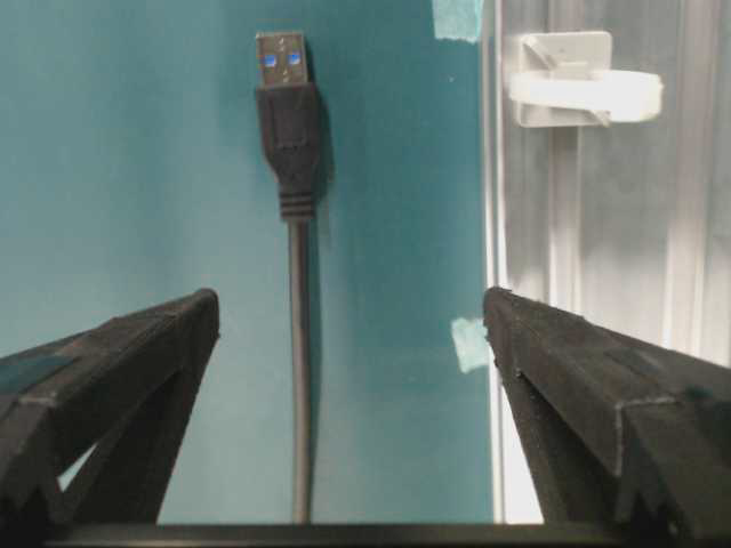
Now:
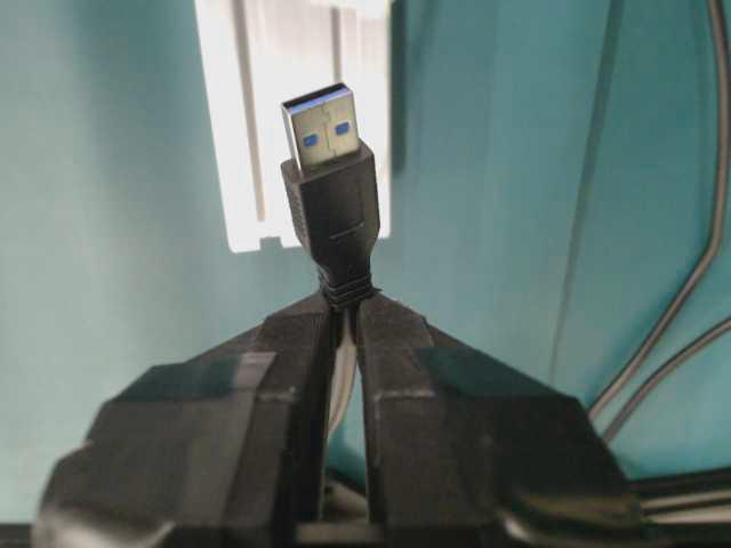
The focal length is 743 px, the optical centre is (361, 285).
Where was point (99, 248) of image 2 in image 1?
out of view
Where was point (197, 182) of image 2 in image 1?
out of view
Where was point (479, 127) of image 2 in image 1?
out of view
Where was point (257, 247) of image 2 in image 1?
out of view
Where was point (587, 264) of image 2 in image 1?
out of view
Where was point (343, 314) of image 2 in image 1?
moved
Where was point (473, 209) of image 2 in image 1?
out of view
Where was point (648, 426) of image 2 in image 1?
out of view
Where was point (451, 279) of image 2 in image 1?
out of view
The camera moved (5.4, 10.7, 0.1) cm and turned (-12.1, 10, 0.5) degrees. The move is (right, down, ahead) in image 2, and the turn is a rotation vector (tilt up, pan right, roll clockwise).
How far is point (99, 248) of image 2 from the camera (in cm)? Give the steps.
Same point in image 1: out of view, so can't triangulate
Depth: about 28.6 cm
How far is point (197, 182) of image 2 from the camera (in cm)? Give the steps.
Same point in image 1: out of view, so can't triangulate
Depth: about 27.8 cm
